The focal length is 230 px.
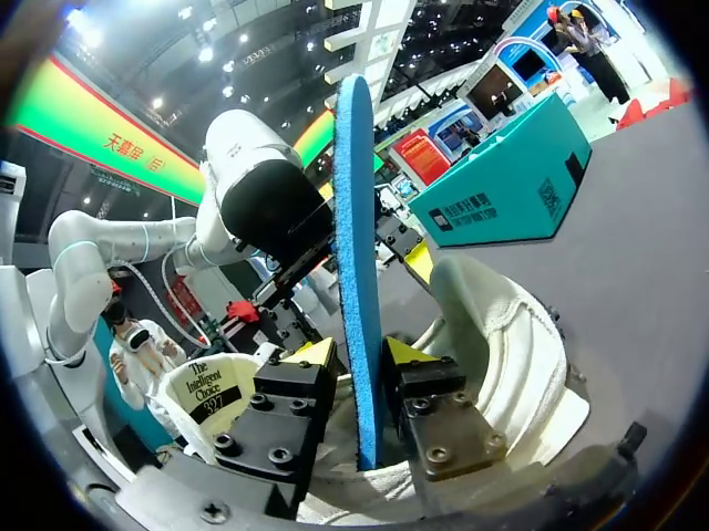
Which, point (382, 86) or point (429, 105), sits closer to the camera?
point (382, 86)

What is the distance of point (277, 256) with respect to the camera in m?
0.19

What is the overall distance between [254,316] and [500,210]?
230.0cm

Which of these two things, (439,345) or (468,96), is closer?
(439,345)

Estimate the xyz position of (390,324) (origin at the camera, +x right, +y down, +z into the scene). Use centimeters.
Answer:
(5.6, 12.7, 41.1)

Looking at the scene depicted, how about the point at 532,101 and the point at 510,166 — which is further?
the point at 532,101

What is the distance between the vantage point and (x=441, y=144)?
6.99m

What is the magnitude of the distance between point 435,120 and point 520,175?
28.239 ft

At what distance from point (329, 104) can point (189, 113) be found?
4540mm

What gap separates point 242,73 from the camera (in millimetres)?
3961

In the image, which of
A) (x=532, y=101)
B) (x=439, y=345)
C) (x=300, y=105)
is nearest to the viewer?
(x=439, y=345)

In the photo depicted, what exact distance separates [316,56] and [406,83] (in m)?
3.85

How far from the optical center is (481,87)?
506.3 cm

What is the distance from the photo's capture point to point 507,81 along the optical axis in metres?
4.06

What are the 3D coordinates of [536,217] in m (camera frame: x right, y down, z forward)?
(0.230, -0.048, 0.239)

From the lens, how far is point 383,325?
427mm

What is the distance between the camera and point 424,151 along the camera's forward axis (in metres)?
7.10

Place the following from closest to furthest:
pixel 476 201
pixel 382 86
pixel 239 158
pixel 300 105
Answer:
pixel 239 158 < pixel 476 201 < pixel 300 105 < pixel 382 86

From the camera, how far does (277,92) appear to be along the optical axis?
5217mm

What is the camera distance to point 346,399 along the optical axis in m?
0.11

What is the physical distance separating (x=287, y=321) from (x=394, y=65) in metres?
9.24

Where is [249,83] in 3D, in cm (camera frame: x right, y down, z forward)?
(-284.3, -443.9, 438.7)

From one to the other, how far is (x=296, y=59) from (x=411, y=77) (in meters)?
4.65
